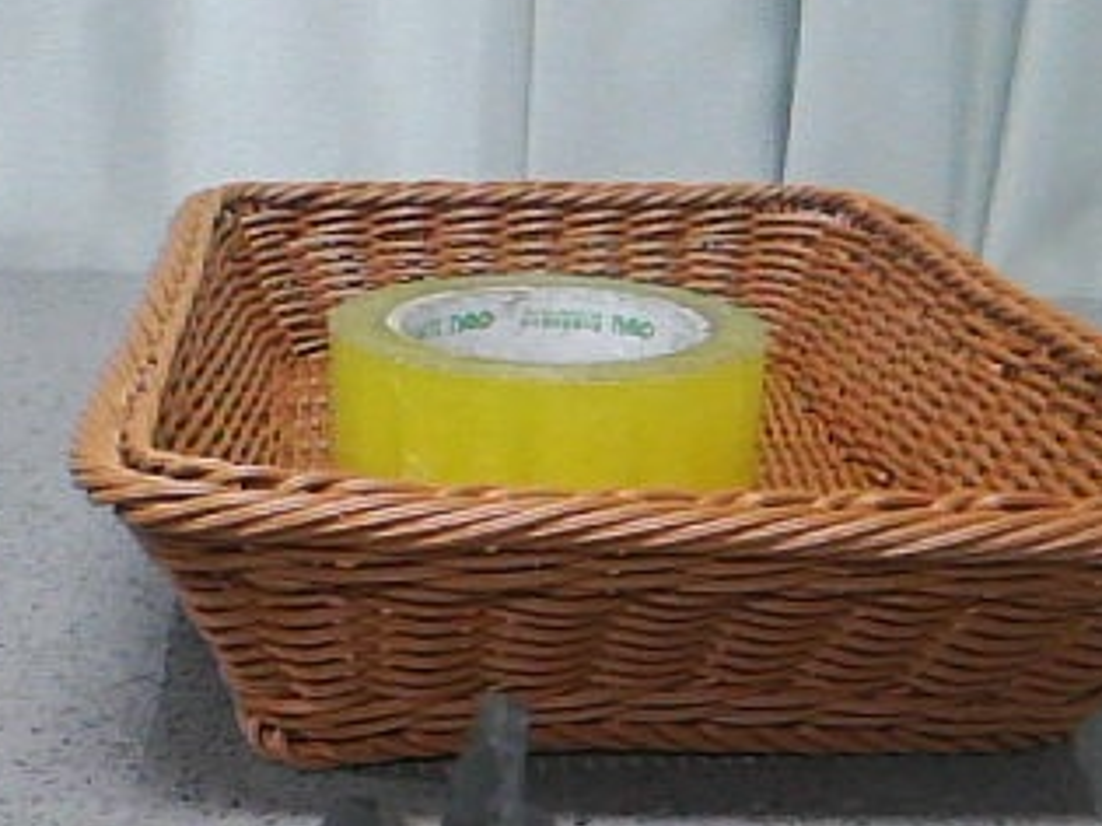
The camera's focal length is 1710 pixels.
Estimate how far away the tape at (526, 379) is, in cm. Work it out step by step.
Actual size ≈ 10.4 cm
Edges: (330, 381), (760, 381)
Size in the image = 760 - 330 = 430 px
Distance from the camera = focal length × actual size / size in the image = 1710 × 10.4 / 430 = 41.4 cm
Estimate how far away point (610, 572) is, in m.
0.301
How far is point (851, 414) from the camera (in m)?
0.526
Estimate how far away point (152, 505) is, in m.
0.295
